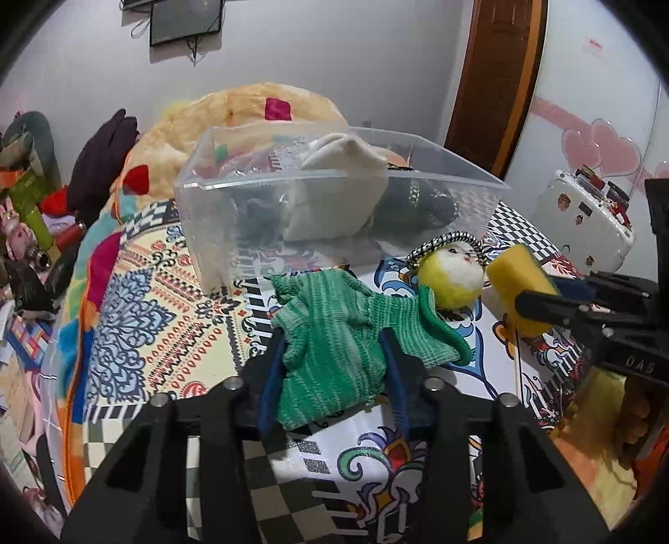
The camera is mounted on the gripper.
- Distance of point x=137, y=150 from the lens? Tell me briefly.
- About 51 cm from the camera.
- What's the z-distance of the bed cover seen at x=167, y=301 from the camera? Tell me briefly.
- 14 cm.
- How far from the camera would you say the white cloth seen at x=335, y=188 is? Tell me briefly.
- Around 14 cm.
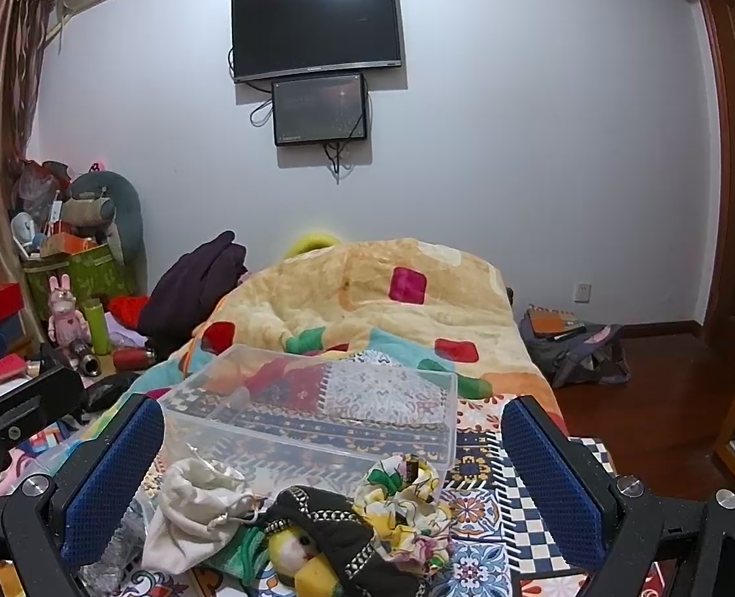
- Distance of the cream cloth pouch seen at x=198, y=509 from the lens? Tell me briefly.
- About 22 cm from the camera.
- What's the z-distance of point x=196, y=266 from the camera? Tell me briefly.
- 107 cm.
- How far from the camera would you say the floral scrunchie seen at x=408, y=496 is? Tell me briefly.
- Around 24 cm.
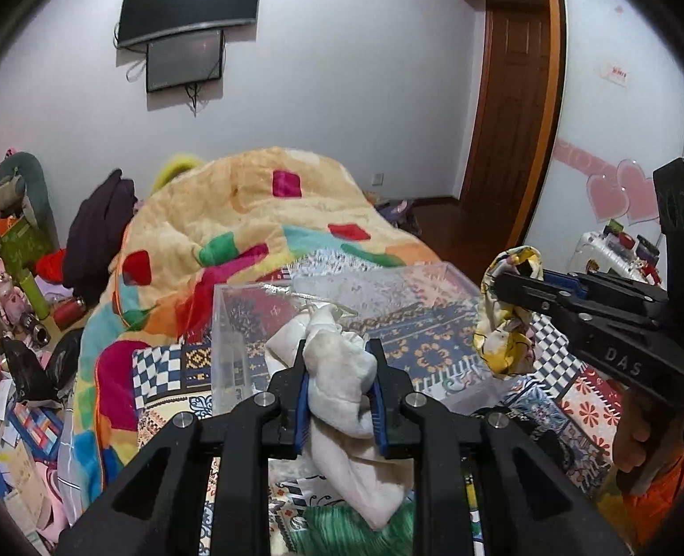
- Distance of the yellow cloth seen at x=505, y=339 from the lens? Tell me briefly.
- About 15 cm from the camera.
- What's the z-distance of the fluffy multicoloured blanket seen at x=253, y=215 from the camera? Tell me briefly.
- 61 cm.
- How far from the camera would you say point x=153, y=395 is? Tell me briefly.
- Around 20 cm.
